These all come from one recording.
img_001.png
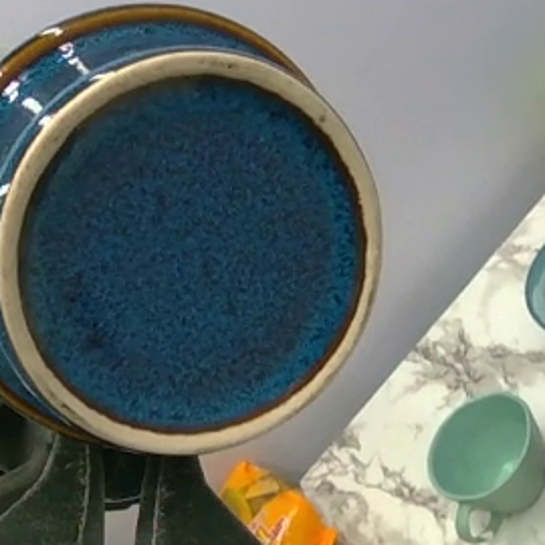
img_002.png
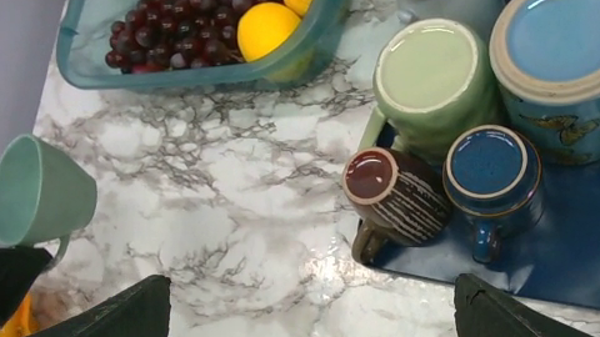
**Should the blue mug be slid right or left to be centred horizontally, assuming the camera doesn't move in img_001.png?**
Right

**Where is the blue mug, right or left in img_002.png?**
Right

